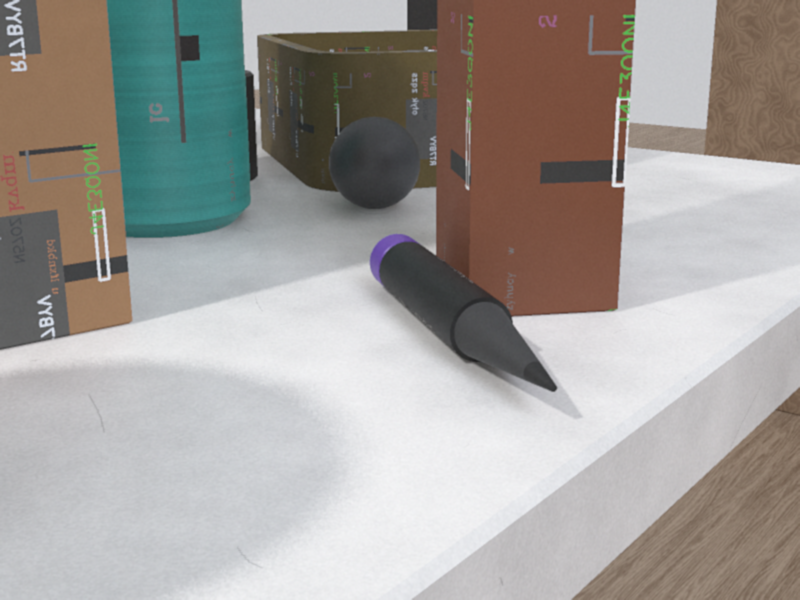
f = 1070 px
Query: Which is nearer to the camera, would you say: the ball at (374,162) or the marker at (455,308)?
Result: The marker.
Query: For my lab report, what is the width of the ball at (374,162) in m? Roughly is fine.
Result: About 0.03 m.
